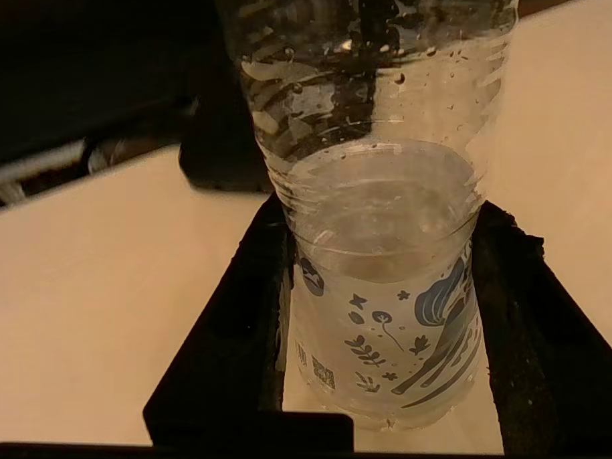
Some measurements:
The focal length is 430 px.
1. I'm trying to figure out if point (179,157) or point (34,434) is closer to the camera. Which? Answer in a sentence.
Point (179,157) and point (34,434) differ in depth, and the closer of them is point (34,434).
